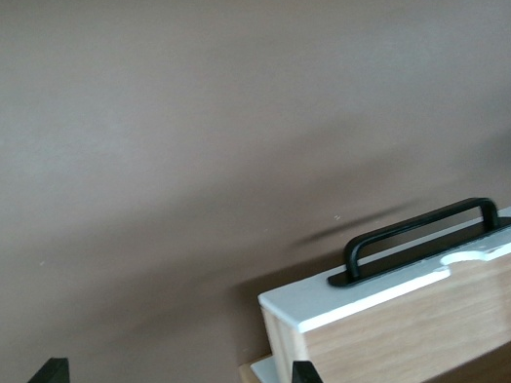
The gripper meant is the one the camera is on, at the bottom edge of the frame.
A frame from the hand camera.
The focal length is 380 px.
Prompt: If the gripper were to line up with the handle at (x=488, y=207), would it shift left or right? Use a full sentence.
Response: With the gripper as reference, the handle at (x=488, y=207) sits to the right.

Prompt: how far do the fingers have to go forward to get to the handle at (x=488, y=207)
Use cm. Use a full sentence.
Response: The approach depth from the fingertips to the handle at (x=488, y=207) is about 19.9cm.

